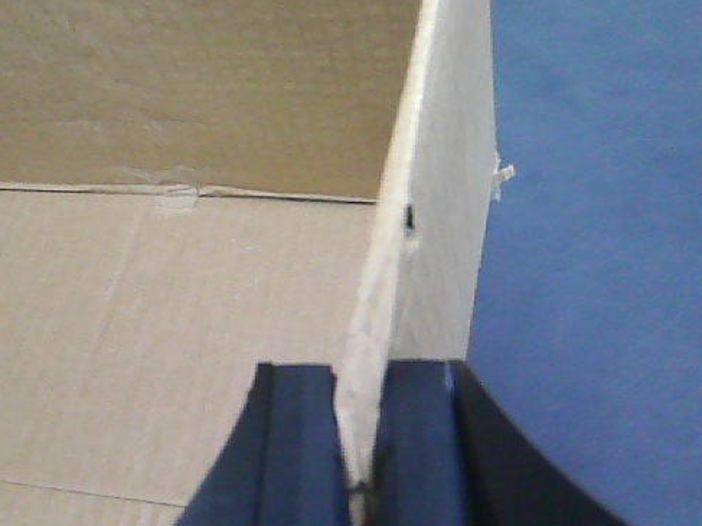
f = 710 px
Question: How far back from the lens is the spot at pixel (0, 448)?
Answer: about 314 mm

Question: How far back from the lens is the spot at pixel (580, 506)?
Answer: about 75 mm

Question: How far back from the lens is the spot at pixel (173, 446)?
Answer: about 303 mm

